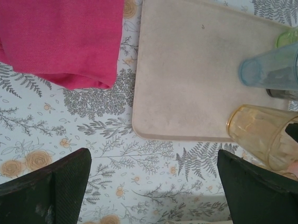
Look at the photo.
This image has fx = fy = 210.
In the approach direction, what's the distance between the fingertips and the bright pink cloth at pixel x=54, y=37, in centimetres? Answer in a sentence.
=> The gripper's remaining advance to be level with the bright pink cloth at pixel x=54, y=37 is 19.3 centimetres.
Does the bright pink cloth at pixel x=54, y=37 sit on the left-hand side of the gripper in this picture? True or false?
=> True
